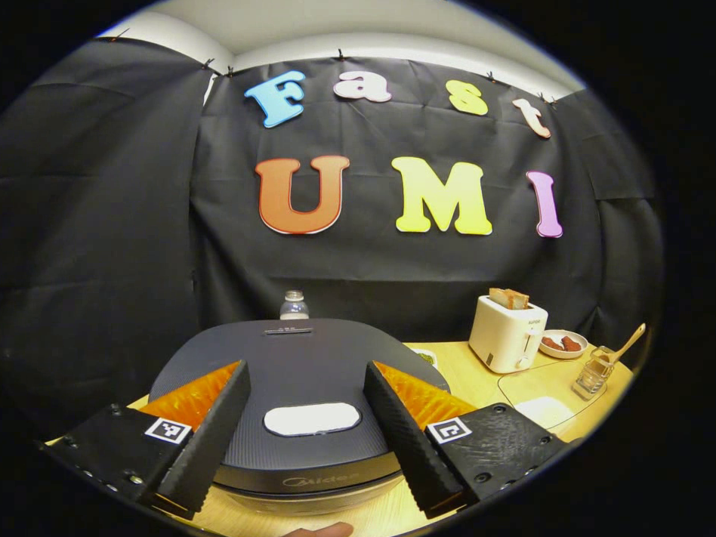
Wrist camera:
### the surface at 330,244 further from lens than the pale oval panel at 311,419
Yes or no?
Yes.

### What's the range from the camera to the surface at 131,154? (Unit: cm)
Approximately 40.0 cm.

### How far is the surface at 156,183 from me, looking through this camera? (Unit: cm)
Approximately 51.8 cm.

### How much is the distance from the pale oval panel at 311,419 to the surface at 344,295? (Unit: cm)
Approximately 63.3 cm.

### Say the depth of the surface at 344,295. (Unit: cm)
Approximately 74.0 cm.

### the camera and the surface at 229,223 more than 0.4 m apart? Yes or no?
Yes.

